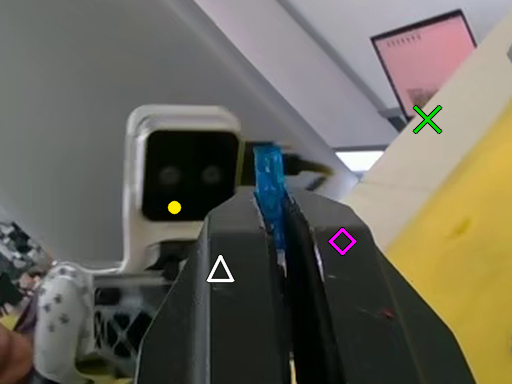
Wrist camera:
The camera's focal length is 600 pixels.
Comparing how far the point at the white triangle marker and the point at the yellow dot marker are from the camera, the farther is the point at the yellow dot marker.
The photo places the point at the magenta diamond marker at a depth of 7.7 centimetres.
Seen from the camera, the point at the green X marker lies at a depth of 74.1 centimetres.
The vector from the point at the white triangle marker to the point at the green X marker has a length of 70.9 centimetres.
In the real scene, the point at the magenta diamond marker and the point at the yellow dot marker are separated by 17.2 centimetres, point to point.
